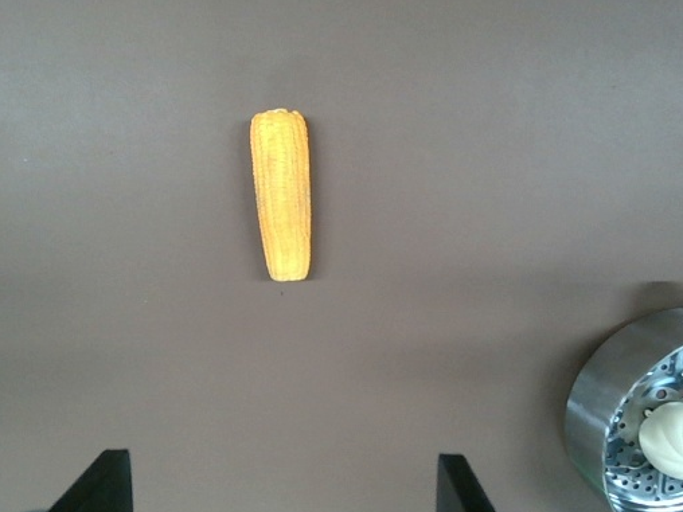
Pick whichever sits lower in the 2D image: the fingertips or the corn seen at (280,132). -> The fingertips.
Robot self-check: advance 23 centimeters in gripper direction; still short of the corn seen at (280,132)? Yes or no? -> Yes.
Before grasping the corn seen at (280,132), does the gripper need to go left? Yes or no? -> Yes.
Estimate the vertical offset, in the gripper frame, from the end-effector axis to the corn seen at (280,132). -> Up: 15.0 centimeters.
